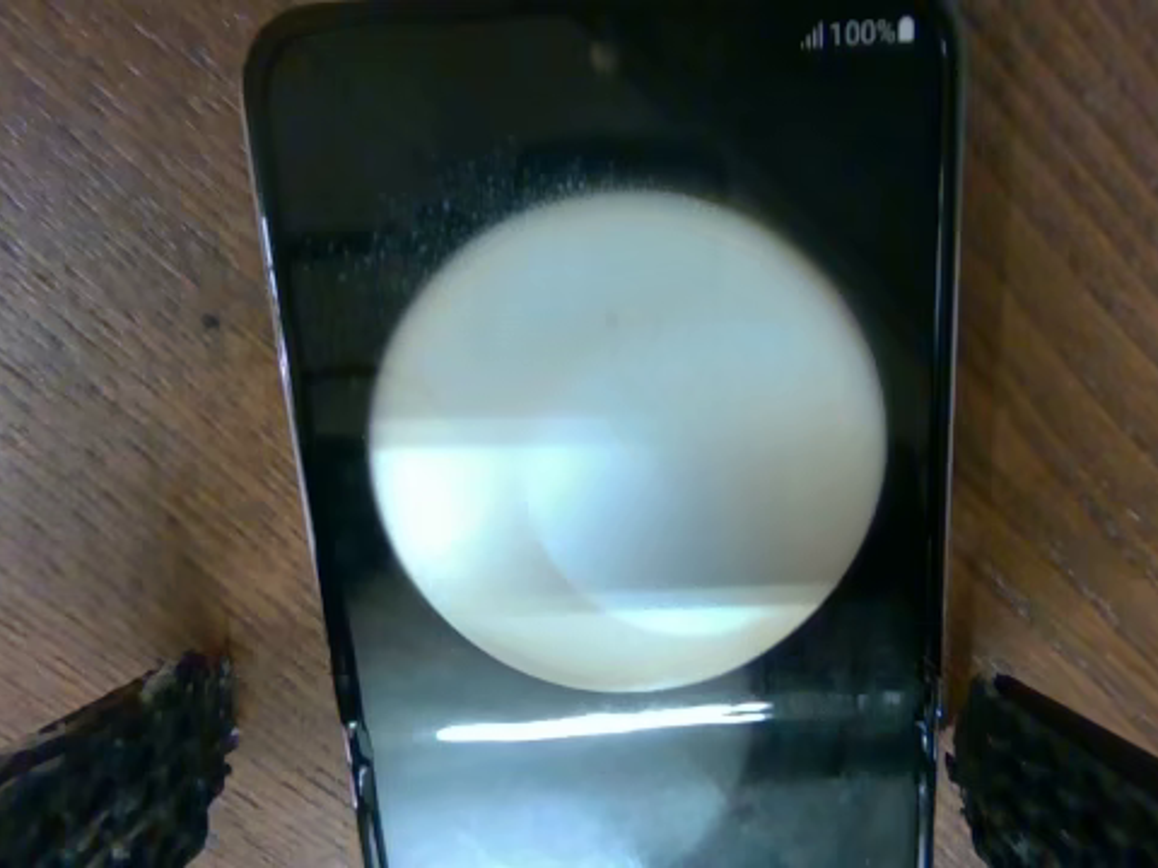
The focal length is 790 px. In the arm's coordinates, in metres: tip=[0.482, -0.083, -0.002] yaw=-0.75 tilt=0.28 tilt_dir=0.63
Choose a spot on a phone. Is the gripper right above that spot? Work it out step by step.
Phone: pixel (565, 179)
Spot straight below the gripper: (597, 686)
Offset right in the image: about -0.004 m
Offset up in the image: about 0.063 m
Image right, in the arm's axes = (cos(yaw), sin(yaw)) = (cos(-0.75), sin(-0.75)) = (0.732, -0.682)
Image up, in the arm's axes = (-sin(yaw), cos(yaw)) = (0.682, 0.732)
Move = offset right * image right + offset up * image up = -0.004 * (0.732, -0.682) + 0.063 * (0.682, 0.732) = (0.040, 0.049) m
Target = tip + move = (0.482, -0.083) + (0.040, 0.049) = (0.522, -0.034) m
Distance to move = sqrt(0.040^2 + 0.049^2) = 0.063 m
Lined up (within 0.02 m)? 0.063 >= 0.02, so no
